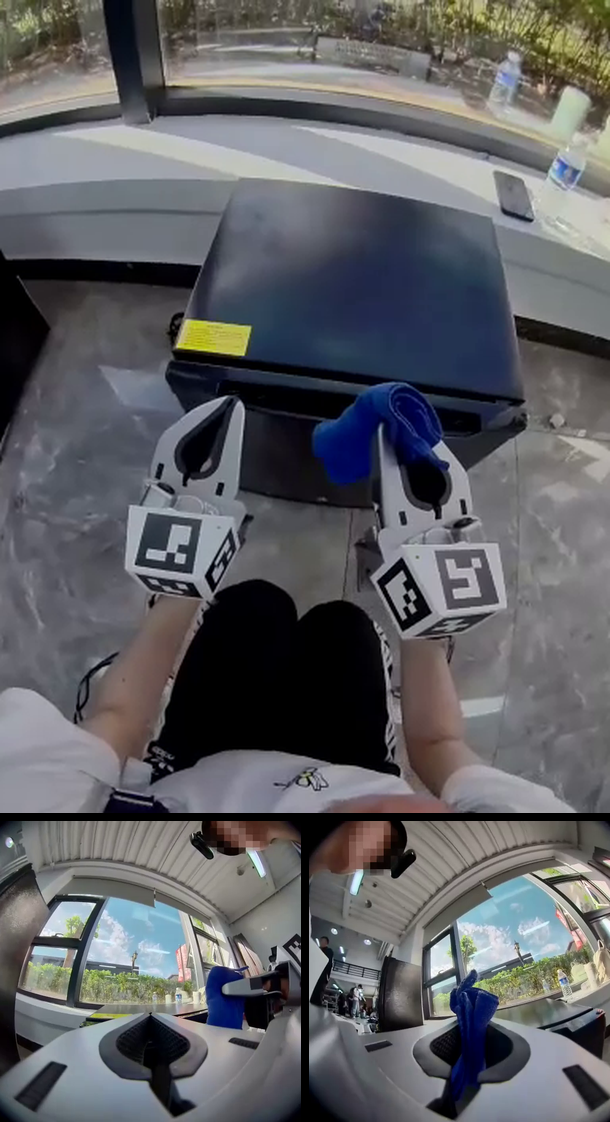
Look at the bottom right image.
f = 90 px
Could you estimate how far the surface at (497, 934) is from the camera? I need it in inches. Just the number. 44.7
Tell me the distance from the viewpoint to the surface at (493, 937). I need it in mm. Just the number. 1152
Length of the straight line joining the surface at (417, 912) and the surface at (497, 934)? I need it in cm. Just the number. 225.2
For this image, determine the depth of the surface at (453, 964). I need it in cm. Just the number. 132.3
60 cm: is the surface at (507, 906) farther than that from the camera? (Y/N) Y.
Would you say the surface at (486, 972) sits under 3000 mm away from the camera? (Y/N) Y.
